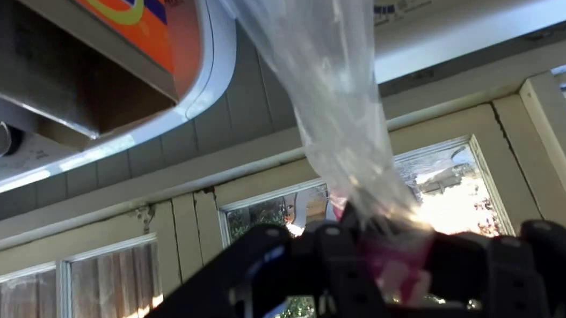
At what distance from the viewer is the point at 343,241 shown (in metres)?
0.122

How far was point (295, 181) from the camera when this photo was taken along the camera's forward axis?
0.755 m

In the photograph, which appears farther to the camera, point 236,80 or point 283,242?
point 236,80

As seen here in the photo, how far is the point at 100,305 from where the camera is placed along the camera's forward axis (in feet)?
2.701

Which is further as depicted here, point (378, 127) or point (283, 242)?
point (378, 127)

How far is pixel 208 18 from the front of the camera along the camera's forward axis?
20.63 inches

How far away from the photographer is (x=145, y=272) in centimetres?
81.5

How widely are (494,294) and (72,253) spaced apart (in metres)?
0.931

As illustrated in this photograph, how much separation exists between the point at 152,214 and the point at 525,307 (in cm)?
80.8

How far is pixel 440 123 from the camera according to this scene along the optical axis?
71.3 centimetres

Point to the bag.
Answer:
(333, 75)

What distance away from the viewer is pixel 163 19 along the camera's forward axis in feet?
1.470

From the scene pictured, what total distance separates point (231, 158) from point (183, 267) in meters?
0.234

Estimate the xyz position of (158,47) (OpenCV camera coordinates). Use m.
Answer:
(-0.130, -0.116, 0.415)

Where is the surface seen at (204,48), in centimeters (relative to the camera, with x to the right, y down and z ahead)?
(-10.2, -14.5, 52.1)

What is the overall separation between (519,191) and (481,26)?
0.317 metres

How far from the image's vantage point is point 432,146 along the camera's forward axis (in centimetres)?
71.1
